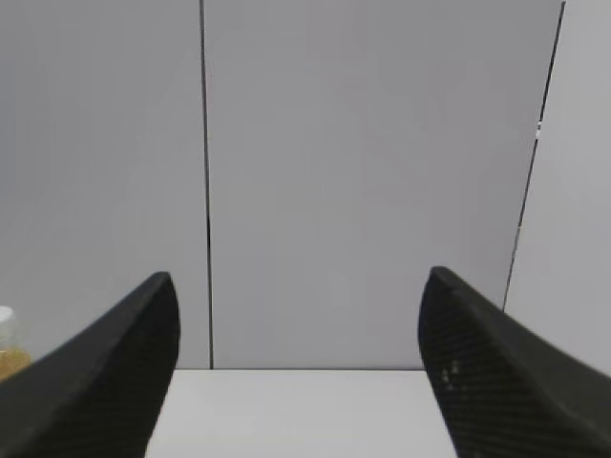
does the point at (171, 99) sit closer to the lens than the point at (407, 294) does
Yes

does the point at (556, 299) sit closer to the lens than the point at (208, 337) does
Yes

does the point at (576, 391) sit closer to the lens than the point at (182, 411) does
Yes

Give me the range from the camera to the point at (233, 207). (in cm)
Approximately 58.5 cm

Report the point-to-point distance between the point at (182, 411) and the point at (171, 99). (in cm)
Approximately 37.3 cm

